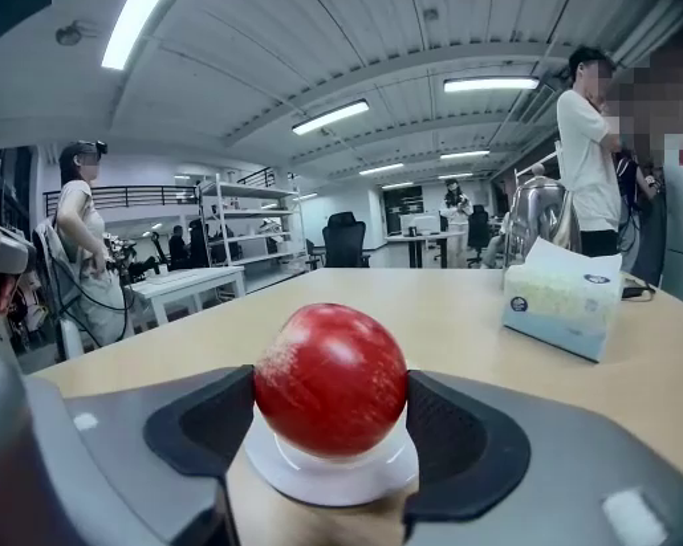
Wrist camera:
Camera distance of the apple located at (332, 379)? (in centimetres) ~7.0 cm.
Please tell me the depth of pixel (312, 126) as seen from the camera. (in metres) ~2.490 m.
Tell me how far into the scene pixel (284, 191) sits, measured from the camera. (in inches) ~142.8 in.
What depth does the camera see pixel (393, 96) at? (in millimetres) ~2377 mm.
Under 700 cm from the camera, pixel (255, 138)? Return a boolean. True
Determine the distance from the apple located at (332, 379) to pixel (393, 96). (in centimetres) ~359.1 cm.
